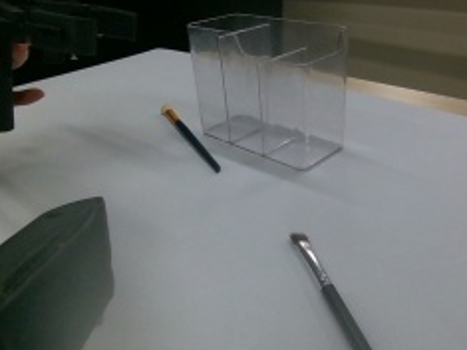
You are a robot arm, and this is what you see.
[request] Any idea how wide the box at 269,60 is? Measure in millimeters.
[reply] I'd say 129 millimeters.
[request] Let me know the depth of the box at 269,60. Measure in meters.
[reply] Depth: 0.309 meters.
